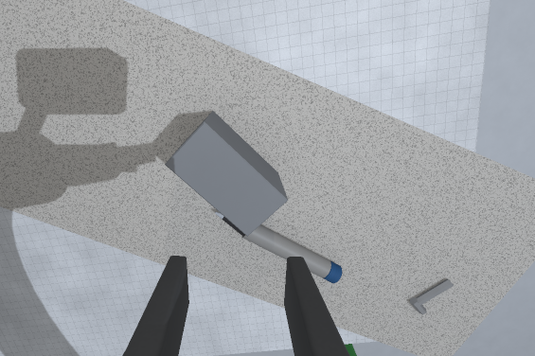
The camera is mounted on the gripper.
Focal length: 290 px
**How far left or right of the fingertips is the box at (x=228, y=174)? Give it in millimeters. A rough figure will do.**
5 to the left

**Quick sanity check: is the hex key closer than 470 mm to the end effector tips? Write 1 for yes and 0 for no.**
1

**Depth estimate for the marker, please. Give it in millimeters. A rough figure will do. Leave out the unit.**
262

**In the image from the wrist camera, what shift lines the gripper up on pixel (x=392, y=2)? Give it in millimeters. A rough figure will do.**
112 to the right, then 99 up

